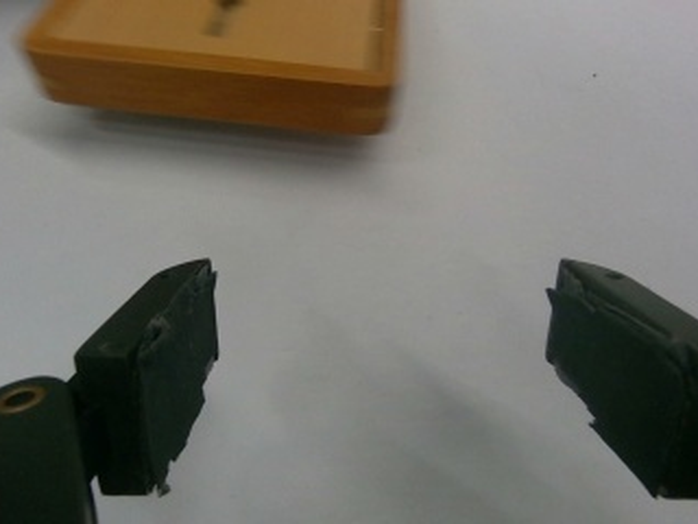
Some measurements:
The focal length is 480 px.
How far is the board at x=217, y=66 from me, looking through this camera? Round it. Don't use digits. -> Fifteen centimetres
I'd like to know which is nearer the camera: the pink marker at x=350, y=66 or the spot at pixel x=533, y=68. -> Not in view
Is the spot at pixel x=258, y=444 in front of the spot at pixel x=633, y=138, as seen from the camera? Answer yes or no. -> Yes
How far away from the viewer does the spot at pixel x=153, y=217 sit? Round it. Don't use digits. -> Fifteen centimetres
